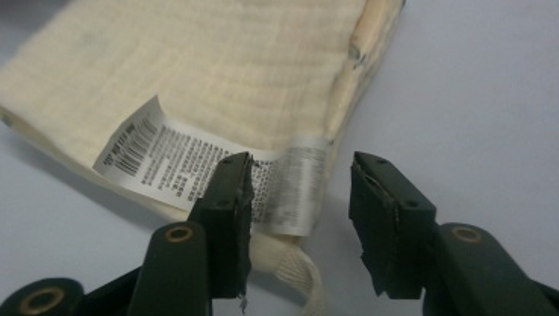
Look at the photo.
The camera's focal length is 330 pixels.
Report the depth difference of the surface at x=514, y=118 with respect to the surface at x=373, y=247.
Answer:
~58 mm
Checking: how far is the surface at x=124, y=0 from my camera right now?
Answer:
~193 mm
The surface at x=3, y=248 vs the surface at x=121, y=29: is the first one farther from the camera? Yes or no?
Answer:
no
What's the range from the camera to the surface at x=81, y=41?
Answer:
~177 mm
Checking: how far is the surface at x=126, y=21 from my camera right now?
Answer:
~185 mm
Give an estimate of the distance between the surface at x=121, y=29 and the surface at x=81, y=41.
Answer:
~22 mm
